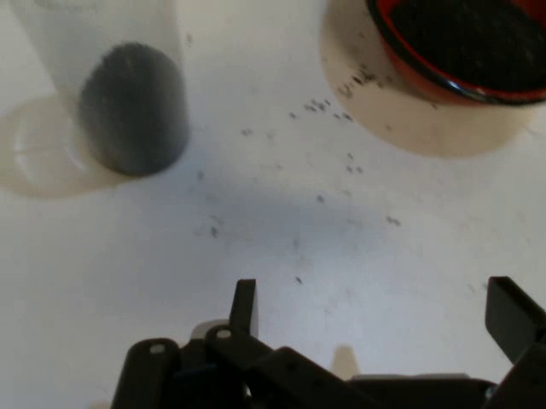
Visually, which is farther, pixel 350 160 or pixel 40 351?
pixel 350 160

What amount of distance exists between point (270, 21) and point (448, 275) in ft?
0.686

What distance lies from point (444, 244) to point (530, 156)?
89mm

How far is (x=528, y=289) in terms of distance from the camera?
1.017 feet

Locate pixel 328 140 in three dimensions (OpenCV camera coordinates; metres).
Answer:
(0.036, -0.042, 0.333)

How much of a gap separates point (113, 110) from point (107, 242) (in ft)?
0.282

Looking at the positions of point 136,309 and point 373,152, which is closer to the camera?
point 136,309

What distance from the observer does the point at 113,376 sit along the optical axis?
27.5 centimetres

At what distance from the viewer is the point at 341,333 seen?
0.292 metres

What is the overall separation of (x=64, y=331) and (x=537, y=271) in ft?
0.904

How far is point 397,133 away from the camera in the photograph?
33.9cm

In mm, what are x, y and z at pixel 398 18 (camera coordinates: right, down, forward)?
(87, -130, 360)

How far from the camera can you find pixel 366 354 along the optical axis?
0.948 ft

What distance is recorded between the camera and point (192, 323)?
0.942 ft

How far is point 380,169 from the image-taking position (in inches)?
12.97

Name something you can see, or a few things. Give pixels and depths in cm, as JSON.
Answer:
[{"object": "bowl", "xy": [465, 47], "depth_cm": 35.5}, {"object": "jar", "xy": [119, 95], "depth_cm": 23.8}]

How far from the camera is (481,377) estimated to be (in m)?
0.290

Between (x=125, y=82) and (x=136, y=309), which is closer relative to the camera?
(x=125, y=82)
